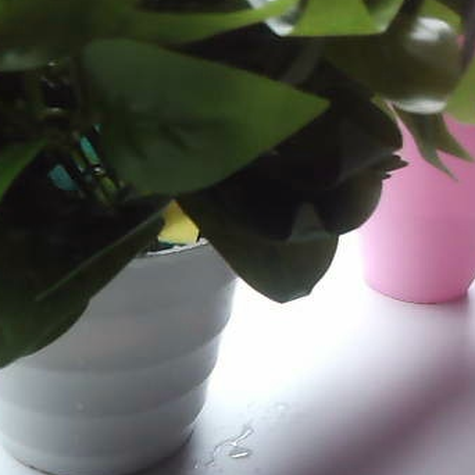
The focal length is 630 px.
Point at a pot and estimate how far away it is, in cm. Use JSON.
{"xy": [103, 403], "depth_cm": 27.5}
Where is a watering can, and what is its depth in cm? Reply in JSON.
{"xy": [436, 227], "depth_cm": 44.0}
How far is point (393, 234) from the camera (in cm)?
46.3
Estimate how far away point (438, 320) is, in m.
0.462
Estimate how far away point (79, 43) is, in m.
0.122
